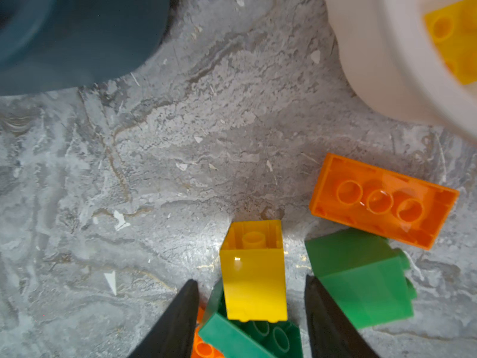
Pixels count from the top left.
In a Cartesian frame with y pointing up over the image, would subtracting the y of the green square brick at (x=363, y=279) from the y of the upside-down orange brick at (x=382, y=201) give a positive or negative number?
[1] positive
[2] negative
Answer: 1
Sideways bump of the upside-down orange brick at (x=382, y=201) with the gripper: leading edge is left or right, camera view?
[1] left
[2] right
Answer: 2
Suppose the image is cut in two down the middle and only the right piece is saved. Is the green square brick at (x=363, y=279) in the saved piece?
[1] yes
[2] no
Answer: 1
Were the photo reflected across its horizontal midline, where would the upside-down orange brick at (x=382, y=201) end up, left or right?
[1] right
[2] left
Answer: 1
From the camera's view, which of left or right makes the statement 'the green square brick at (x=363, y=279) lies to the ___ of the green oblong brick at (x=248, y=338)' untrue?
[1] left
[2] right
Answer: 1
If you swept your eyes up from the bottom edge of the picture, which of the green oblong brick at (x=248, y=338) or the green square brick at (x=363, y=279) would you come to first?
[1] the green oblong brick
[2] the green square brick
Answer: 1
